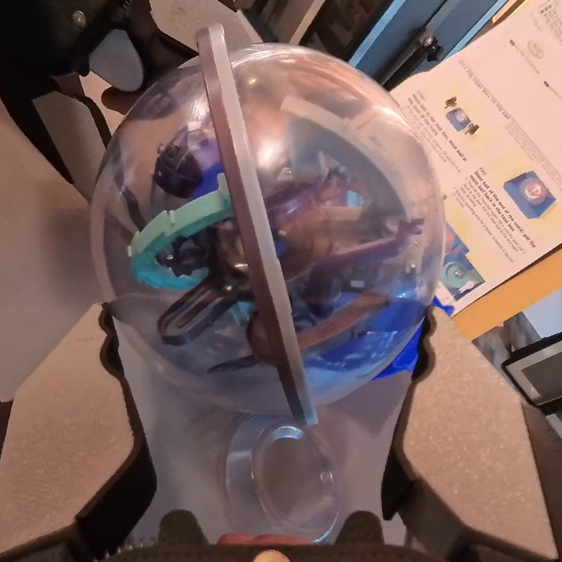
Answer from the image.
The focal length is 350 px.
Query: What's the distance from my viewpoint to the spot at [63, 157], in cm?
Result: 19.9 centimetres
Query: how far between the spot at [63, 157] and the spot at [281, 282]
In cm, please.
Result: 17.3 centimetres
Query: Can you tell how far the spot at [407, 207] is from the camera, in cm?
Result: 11.6 centimetres
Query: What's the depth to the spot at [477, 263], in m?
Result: 0.484 metres
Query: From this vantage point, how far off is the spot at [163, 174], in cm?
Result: 11.1 centimetres
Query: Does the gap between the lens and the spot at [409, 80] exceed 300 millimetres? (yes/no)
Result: yes
